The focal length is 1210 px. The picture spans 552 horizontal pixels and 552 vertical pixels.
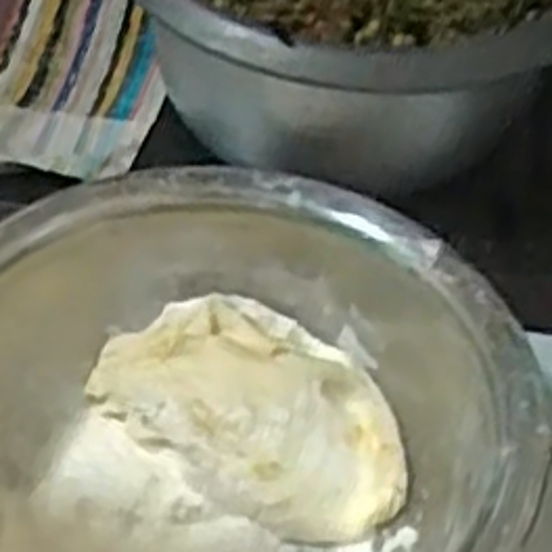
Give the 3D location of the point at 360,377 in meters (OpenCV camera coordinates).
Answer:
(0.041, 0.049, 0.589)

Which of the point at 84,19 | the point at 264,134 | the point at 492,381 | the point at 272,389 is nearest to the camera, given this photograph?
the point at 492,381

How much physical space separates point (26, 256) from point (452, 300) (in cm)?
19.7

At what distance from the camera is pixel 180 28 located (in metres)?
0.571

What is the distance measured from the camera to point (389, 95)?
555 millimetres

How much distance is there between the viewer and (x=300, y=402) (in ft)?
1.882

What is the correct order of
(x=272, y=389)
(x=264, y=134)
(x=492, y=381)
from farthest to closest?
(x=264, y=134) → (x=272, y=389) → (x=492, y=381)

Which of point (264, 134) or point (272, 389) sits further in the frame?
point (264, 134)

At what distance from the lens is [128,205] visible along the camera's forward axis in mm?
597

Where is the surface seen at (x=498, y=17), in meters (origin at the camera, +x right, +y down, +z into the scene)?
(0.113, -0.132, 0.643)

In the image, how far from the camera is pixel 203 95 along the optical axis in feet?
2.092

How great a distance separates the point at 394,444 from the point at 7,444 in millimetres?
185

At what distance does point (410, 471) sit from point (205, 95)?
0.722 feet

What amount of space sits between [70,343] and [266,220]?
119 mm

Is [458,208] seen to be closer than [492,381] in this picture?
No

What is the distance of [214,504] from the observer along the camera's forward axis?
1.866 feet

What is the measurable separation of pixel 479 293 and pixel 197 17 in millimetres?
178

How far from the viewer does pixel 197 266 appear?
0.632 metres

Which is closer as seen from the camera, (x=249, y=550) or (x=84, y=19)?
(x=249, y=550)

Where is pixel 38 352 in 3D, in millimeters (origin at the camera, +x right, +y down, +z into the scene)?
(-119, 38, 602)

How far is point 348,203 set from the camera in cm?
58.6

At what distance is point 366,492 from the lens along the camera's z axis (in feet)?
1.836

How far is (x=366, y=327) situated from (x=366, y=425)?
0.203ft
